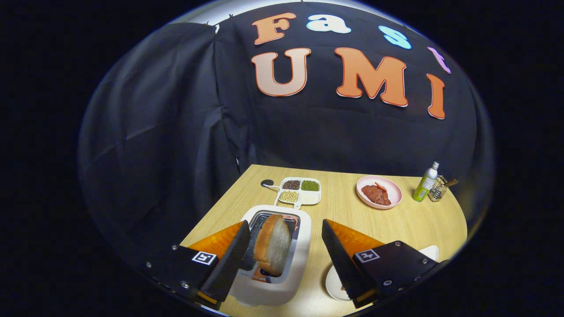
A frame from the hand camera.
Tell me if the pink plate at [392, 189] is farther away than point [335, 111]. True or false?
false
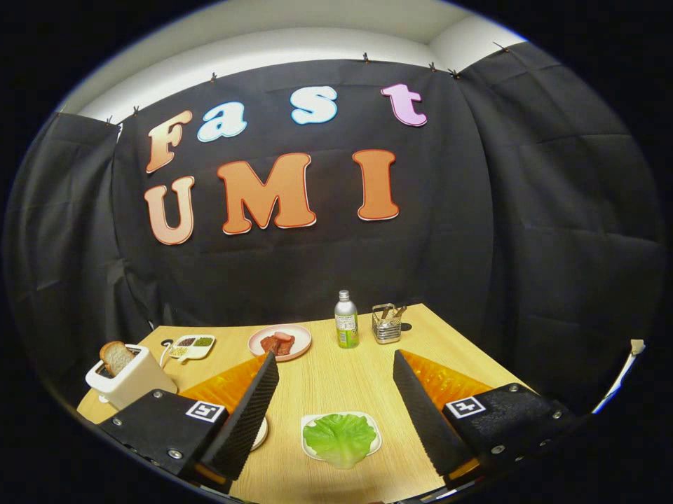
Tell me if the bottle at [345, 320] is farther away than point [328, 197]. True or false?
false
